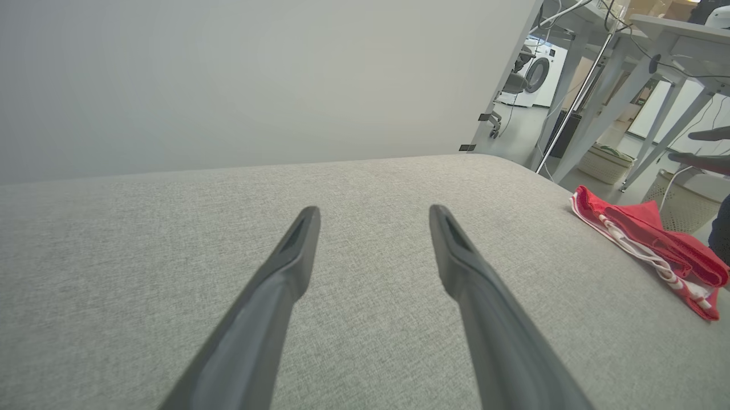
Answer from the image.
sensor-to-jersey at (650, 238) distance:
32.6 cm
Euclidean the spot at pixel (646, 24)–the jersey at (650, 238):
98.3 cm
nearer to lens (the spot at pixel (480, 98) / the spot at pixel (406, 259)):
The spot at pixel (406, 259)
